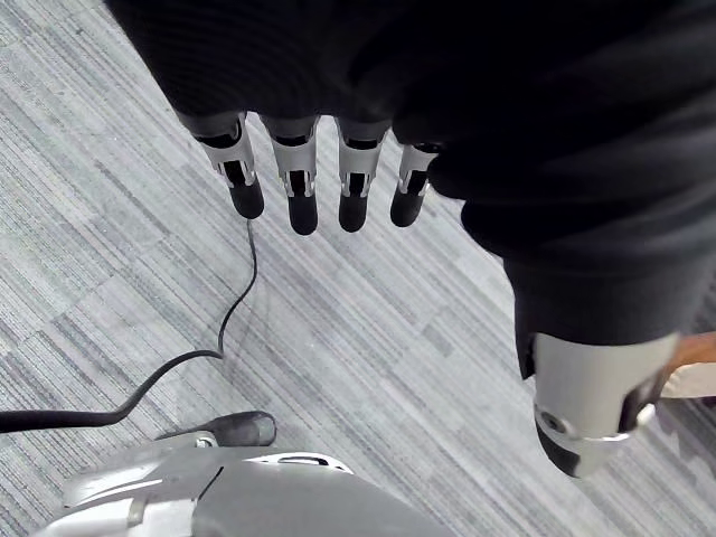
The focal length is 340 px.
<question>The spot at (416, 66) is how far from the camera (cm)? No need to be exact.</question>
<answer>Estimated at 5 centimeters.</answer>
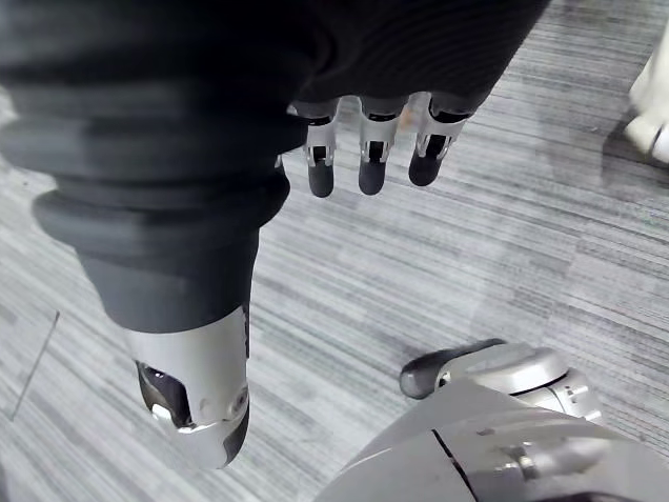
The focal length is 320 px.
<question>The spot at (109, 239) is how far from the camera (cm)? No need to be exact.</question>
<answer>Estimated at 5 centimeters.</answer>
